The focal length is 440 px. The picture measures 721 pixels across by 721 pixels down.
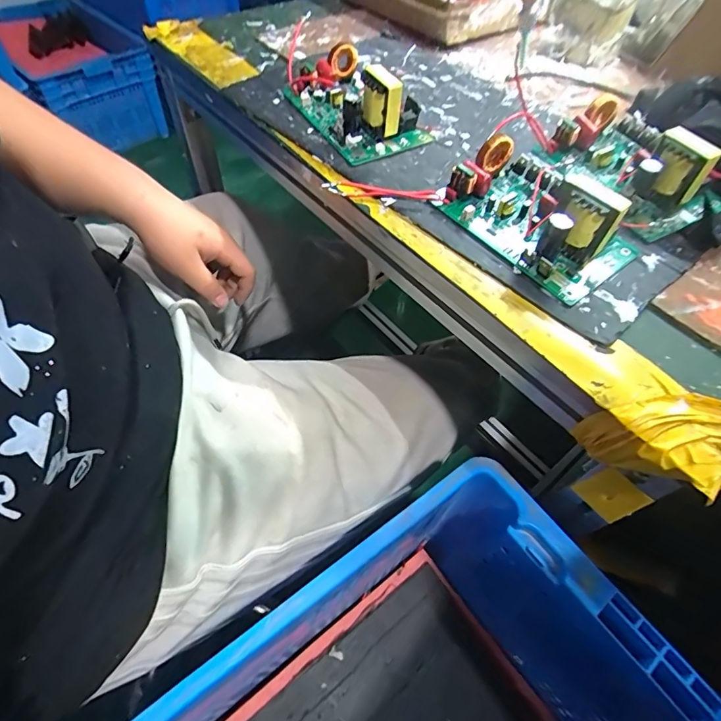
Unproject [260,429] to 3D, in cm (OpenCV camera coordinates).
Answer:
(-8.2, 5.6, 36.0)

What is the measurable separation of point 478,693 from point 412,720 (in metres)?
0.076

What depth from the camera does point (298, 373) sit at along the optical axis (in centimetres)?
44.9

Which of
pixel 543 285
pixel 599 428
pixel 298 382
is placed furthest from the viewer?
pixel 298 382

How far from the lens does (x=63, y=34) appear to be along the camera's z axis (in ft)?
5.572

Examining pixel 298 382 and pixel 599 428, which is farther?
pixel 298 382

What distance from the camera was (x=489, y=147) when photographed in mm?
367

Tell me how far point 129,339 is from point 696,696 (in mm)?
478

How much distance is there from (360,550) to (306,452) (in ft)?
0.291

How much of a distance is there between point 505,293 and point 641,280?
10.2 centimetres

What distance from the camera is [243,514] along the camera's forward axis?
0.334 meters

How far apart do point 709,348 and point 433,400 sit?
243 millimetres

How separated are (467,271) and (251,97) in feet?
1.061

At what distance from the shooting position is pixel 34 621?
23.8 cm

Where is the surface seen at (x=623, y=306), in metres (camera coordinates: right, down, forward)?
(0.186, -0.038, 0.311)

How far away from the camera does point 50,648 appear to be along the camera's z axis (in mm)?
257

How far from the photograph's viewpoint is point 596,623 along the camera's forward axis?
33.7cm

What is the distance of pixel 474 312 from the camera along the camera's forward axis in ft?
1.089

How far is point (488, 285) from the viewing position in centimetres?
32.9

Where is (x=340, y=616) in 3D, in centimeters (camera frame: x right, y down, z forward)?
(-2.4, 30.0, 51.5)

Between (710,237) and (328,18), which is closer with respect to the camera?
(710,237)

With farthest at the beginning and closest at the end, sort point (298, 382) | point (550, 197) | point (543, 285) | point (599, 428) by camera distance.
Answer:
point (298, 382) > point (550, 197) > point (543, 285) > point (599, 428)

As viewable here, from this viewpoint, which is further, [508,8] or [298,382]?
[508,8]
